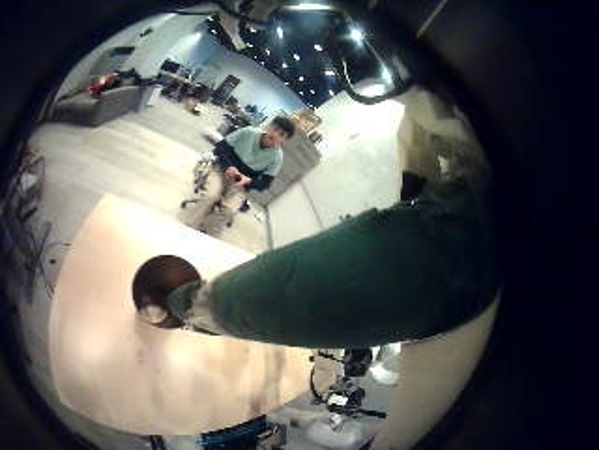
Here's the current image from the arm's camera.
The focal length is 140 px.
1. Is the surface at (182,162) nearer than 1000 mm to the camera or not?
no
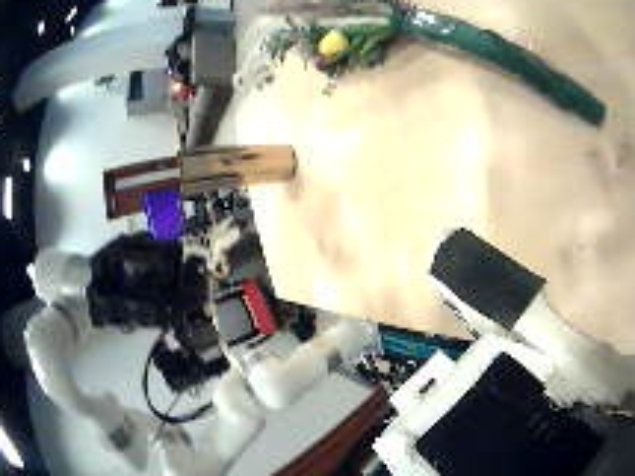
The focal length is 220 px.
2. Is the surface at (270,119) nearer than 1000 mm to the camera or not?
yes
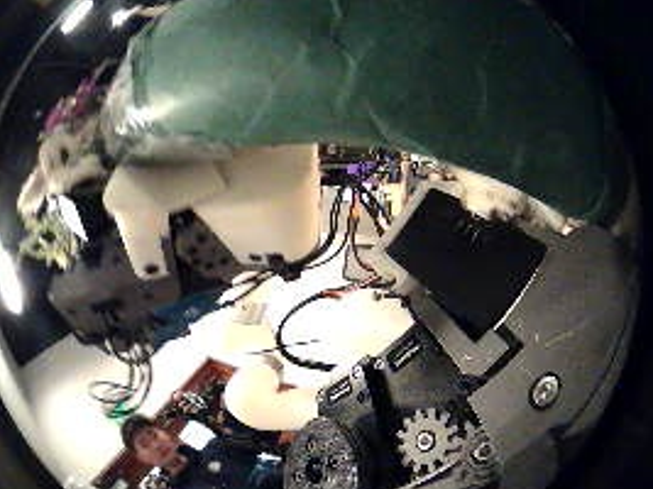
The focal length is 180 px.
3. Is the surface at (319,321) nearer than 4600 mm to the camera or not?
yes
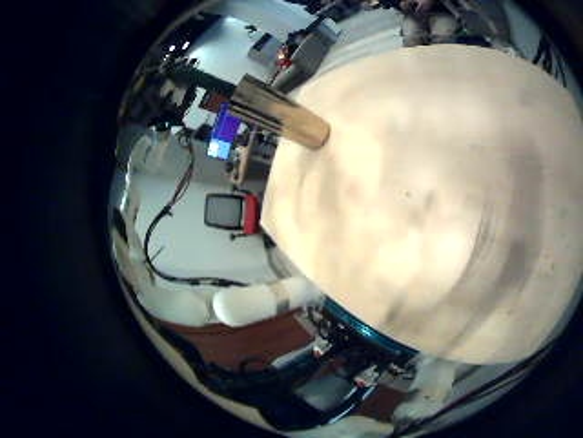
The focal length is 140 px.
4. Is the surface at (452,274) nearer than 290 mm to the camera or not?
yes
